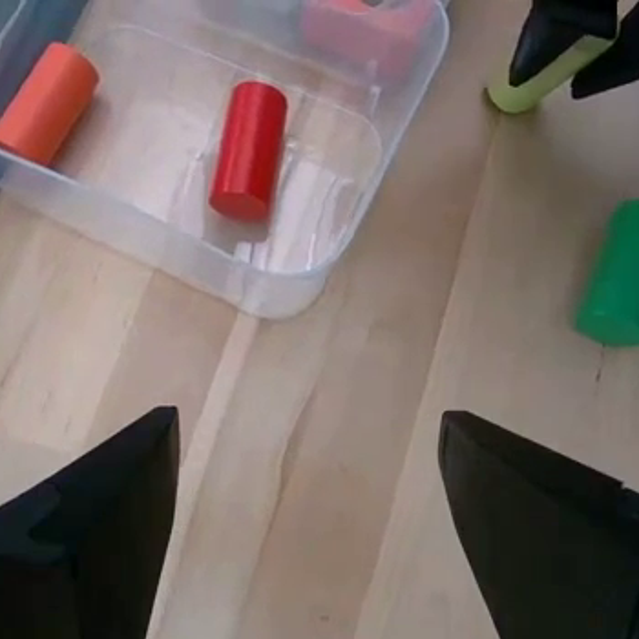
the red cylinder grip opening: 2.9 cm
the orange block at <52, 99> z distance from camera: 29.0 cm
the red cylinder longest visible dimension: 6.4 cm
greater camera distance (the container, the red cylinder): The container
